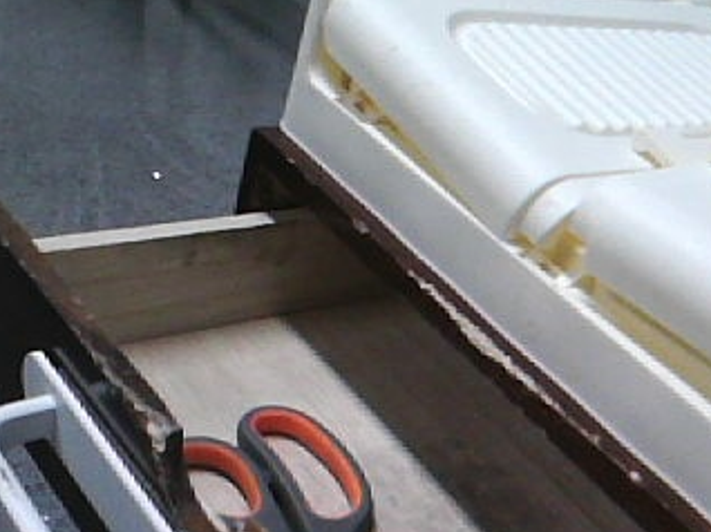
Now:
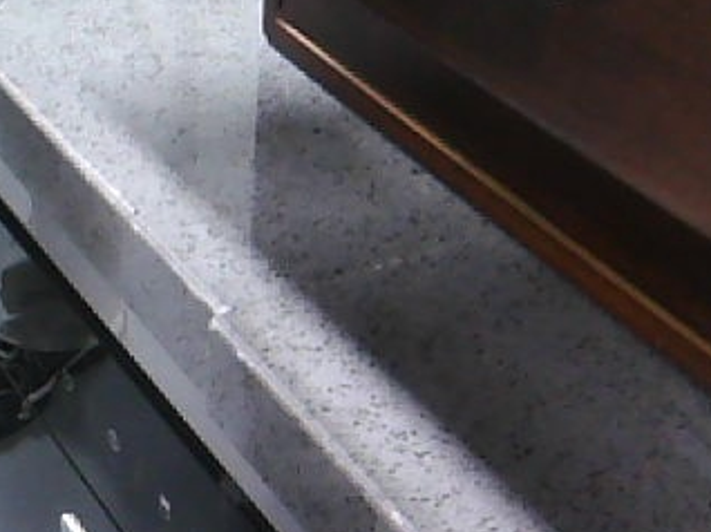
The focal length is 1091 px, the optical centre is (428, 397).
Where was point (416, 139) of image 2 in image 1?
out of view
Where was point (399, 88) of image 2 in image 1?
out of view
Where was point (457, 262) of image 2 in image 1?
out of view
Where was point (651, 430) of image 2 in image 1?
out of view
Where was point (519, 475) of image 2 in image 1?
out of view
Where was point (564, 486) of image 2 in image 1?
out of view
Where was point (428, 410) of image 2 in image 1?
out of view
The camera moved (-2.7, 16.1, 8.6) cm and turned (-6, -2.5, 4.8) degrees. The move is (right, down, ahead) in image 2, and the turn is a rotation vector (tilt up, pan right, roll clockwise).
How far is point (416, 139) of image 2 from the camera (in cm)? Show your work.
In image 1: out of view, so can't triangulate
Depth ≈ 42.4 cm
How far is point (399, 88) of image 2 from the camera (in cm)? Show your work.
In image 1: out of view, so can't triangulate
Depth ≈ 42.8 cm
